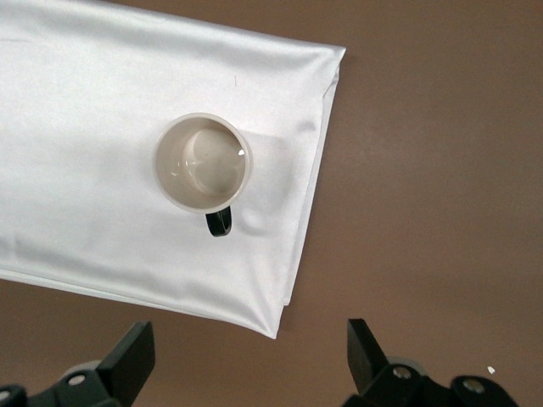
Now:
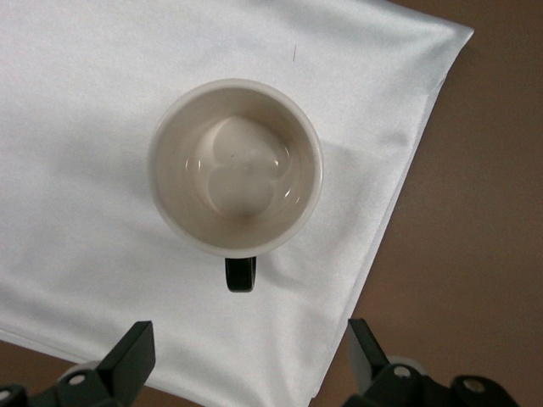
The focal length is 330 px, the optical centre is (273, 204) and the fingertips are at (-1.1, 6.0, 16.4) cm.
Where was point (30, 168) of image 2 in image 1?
[81, 183]
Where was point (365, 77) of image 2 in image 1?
[283, 89]
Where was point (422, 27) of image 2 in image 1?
[313, 51]
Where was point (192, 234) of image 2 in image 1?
[187, 205]
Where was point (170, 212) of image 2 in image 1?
[172, 195]
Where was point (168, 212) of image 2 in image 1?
[171, 195]
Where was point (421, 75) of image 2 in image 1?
[316, 83]
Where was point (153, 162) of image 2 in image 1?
[156, 166]
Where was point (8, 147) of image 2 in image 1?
[66, 172]
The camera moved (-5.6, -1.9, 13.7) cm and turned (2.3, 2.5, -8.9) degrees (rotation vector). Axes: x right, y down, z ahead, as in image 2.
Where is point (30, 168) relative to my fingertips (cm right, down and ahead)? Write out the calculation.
Same point in image 1: (81, 183)
Lens distortion: small
Without the rotation = (81, 183) rotated by (-2.3, -2.5, 8.9) degrees = (67, 165)
Parallax in x = 67 - 30 = 37 px
Pixels from centre = 67 - 273 = -206 px
Depth = (focal length * move right - pixels from centre * move ahead) / parallax = (330 * (-5.6) - (-206) * 13.7) / 37 = (-1848 - (-2822.2)) / 37 = 974.2 / 37 = 26.3 cm
Right of the camera ≈ -19.7 cm
Down from the camera ≈ -3.0 cm
From the fingertips = (right, down, depth) - fingertips = (-19.7, -3.0, 26.3) - (-1.1, 6.0, 16.4) = (-18.6, -9.0, 9.9) cm
Would closing now pinch that exact spot? no
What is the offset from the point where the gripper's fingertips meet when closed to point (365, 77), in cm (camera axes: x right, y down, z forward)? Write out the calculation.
Same point in image 1: (283, 89)
Lens distortion: small
Without the rotation = (283, 89) rotated by (-2.3, -2.5, 8.9) degrees = (285, 106)
Parallax in x = 285 - 365 = -80 px
Pixels from centre = 285 - 273 = 12 px
Depth = (focal length * move right - pixels from centre * move ahead) / parallax = (330 * (-5.6) - 12 * 13.7) / (-80) = (-1848 - 164.4) / (-80) = -2012.4 / (-80) = 25.2 cm
Right of the camera = (x - centre x) * depth / focal length = (365 - 273) * 25.2 / 330 = 7.0 cm
Down from the camera = (y - centre y) * depth / focal length = (77 - 204) * 25.2 / 330 = -9.7 cm
From the fingertips = (right, down, depth) - fingertips = (7.0, -9.7, 25.2) - (-1.1, 6.0, 16.4) = (8.1, -15.7, 8.8) cm
Would closing now pinch that exact spot? no
